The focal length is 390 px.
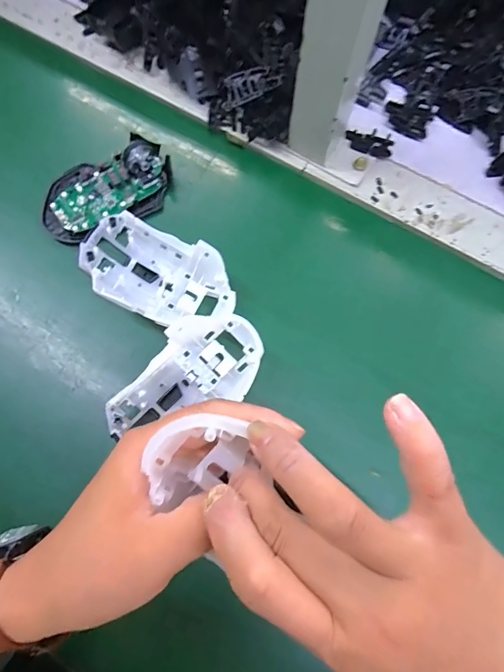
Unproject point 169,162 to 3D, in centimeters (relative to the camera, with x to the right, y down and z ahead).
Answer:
(-7.2, -14.8, 34.0)

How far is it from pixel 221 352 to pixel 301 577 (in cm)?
16.3

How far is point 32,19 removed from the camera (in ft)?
1.325

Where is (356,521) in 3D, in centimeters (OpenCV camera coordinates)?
(3.2, 5.8, 11.9)

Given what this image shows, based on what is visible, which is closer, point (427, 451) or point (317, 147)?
point (427, 451)

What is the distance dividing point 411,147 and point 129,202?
254mm

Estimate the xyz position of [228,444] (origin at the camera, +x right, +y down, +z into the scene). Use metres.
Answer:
(-0.011, 0.048, 0.168)

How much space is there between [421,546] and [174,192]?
1.032 feet

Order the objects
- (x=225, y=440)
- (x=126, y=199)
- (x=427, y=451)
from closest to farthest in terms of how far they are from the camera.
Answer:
1. (x=427, y=451)
2. (x=225, y=440)
3. (x=126, y=199)

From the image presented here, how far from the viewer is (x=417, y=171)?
35.8 centimetres

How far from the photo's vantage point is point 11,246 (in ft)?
1.035

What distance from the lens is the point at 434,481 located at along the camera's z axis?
4.94 inches

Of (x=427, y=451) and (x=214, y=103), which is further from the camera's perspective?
(x=214, y=103)

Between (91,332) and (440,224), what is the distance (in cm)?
29.8

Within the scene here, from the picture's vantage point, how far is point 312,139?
0.327 meters

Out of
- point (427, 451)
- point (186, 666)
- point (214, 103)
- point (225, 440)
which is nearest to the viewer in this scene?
point (427, 451)

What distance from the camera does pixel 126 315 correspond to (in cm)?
29.8

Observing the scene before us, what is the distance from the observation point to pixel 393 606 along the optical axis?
0.122 m

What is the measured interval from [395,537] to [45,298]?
0.963ft

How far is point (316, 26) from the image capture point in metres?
0.259

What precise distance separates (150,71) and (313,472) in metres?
0.407

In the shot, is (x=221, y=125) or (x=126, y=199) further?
(x=221, y=125)

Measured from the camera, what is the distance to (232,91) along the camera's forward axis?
13.86 inches
